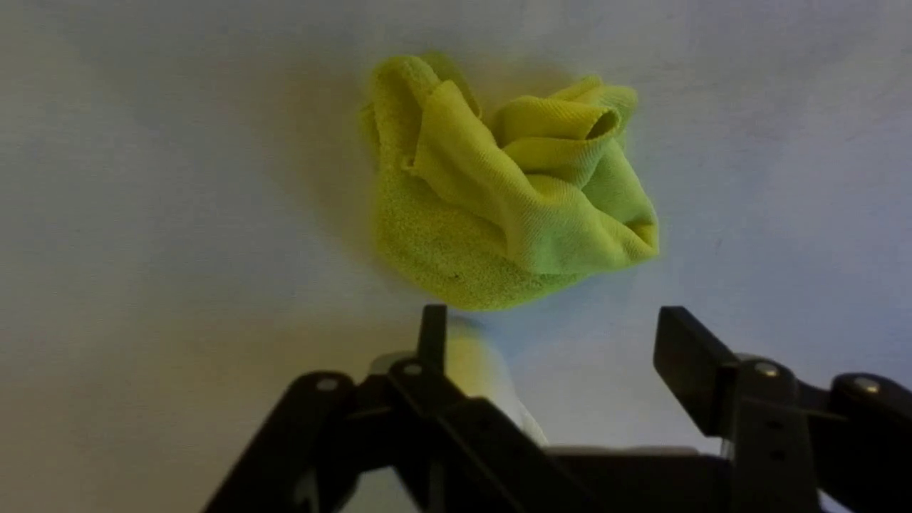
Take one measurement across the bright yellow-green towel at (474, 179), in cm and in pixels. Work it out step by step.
Real size ≈ 14.3 cm
Opposite edges: (377, 190), (629, 163)
Apparent size = √((629 − 377)² + (190 − 163)²) = 253 px
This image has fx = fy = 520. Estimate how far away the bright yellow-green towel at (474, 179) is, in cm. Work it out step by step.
Distance from the camera = focal length × real size ÷ apparent size = 520 × 14.3 ÷ 253 = 29.4 cm
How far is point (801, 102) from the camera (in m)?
0.320
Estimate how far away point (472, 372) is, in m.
0.313
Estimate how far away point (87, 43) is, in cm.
32.9
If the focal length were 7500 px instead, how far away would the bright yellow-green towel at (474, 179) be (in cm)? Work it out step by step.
Distance from the camera = focal length × real size ÷ apparent size = 7500 × 14.3 ÷ 253 = 423.9 cm
